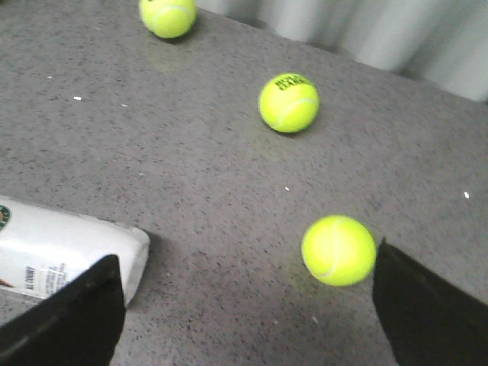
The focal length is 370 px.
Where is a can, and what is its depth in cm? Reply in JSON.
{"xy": [69, 255], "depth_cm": 28.7}
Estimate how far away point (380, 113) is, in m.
0.50
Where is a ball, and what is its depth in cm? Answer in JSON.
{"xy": [339, 250], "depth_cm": 33.4}
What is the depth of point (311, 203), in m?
0.42
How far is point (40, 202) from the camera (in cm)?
37.9
